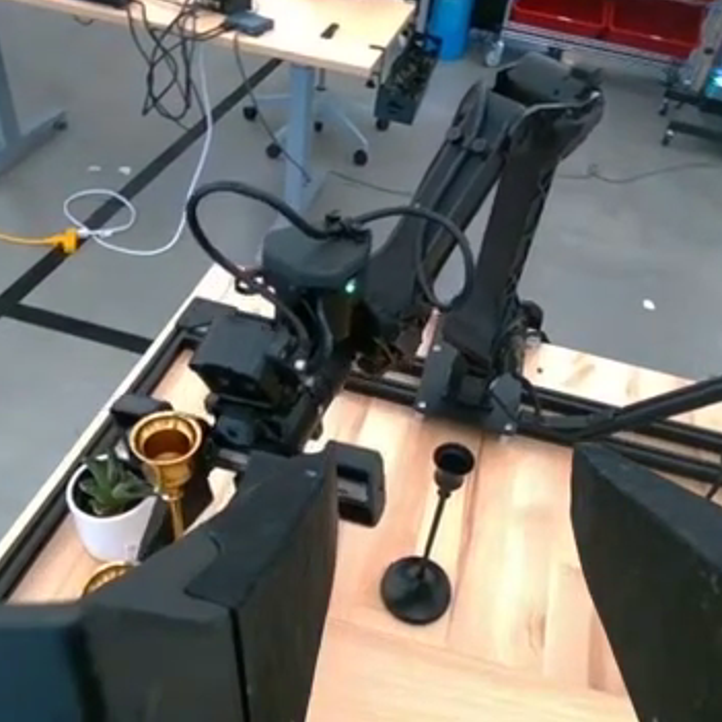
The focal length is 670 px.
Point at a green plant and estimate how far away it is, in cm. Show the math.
Location: (112, 488)
Edges: (103, 456), (124, 510)
Size in pixels = √((124 − 103)² + (510 − 456)²) = 58 px
Real size ≈ 5.3 cm
Depth = focal length × real size ÷ size in pixels = 670 × 5.3 ÷ 58 = 61.2 cm
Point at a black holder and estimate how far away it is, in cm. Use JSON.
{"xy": [414, 585], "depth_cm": 64.4}
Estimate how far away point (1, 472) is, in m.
1.633
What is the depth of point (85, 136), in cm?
292.6
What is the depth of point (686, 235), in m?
3.052
